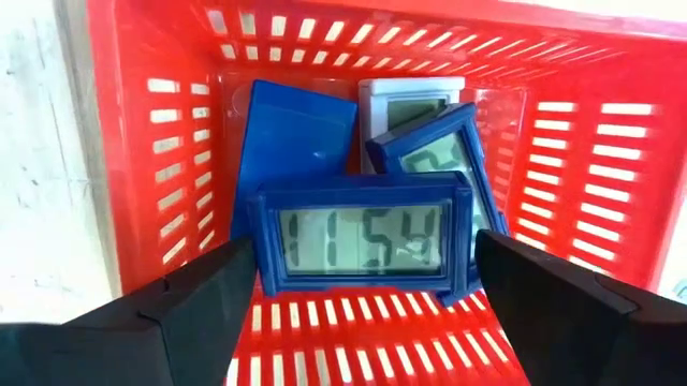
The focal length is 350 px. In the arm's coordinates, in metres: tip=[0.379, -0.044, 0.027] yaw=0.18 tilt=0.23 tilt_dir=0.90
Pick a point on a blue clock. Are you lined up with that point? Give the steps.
Blue clock: at (360, 238)
Where the gripper would land: (375, 249)
Offset right in the picture ≈ -0.006 m
Offset up in the picture ≈ 0.006 m
Picture right, in the arm's axes = (cos(yaw), sin(yaw)) = (cos(0.18), sin(0.18)) = (0.984, 0.179)
Picture up, in the arm's axes = (-sin(yaw), cos(yaw)) = (-0.179, 0.984)
Move = offset right × picture right + offset up × picture up = -0.006 × (0.984, 0.179) + 0.006 × (-0.179, 0.984) = (-0.007, 0.005) m
Goal = tip + move = (0.379, -0.044) + (-0.007, 0.005) = (0.372, -0.039) m
Length of the move = √((-0.007)² + 0.005²) = 0.009 m
Lined up (within 0.02 m)? 0.009 < 0.02, so yes
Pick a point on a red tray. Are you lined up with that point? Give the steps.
Red tray: at (162, 161)
Where the gripper would land: (375, 249)
Offset right in the picture ≈ -0.056 m
Offset up in the picture ≈ 0.031 m
Picture right, in the arm's axes = (cos(yaw), sin(yaw)) = (cos(0.18), sin(0.18)) = (0.984, 0.179)
Picture up, in the arm's axes = (-sin(yaw), cos(yaw)) = (-0.179, 0.984)
Move = offset right × picture right + offset up × picture up = -0.056 × (0.984, 0.179) + 0.031 × (-0.179, 0.984) = (-0.061, 0.020) m
Goal = tip + move = (0.379, -0.044) + (-0.061, 0.020) = (0.318, -0.024) m
Length of the move = √((-0.061)² + 0.020²) = 0.064 m
Lined up (within 0.02 m)? 0.064 ≥ 0.02, so no
